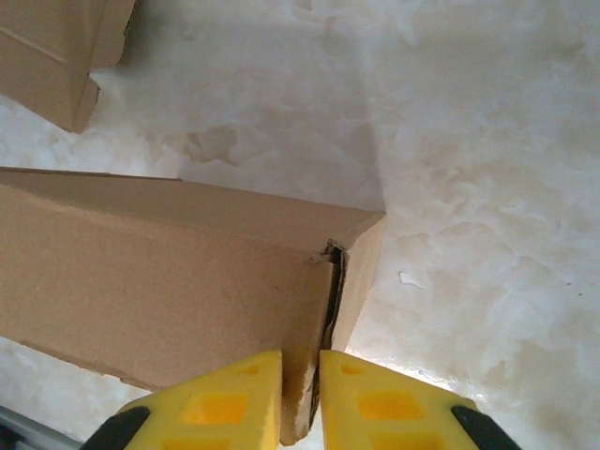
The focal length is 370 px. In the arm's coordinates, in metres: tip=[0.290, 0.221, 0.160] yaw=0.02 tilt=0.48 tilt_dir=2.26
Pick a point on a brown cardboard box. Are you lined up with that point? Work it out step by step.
Brown cardboard box: pixel (148, 281)
Spot straight below the gripper: (302, 368)
Gap right in the picture: about -0.044 m
Gap up in the picture: about 0.021 m
Picture right, in the arm's axes = (cos(yaw), sin(yaw)) = (cos(0.02), sin(0.02)) = (1.000, 0.020)
Picture up, in the arm's axes = (-sin(yaw), cos(yaw)) = (-0.020, 1.000)
Move = gap right * picture right + gap up * picture up = -0.044 * (1.000, 0.020) + 0.021 * (-0.020, 1.000) = (-0.044, 0.020) m
Goal = tip + move = (0.290, 0.221) + (-0.044, 0.020) = (0.246, 0.241) m
Distance to move = sqrt((-0.044)^2 + 0.020^2) = 0.048 m
Lined up (within 0.02 m)? 0.048 >= 0.02, so no
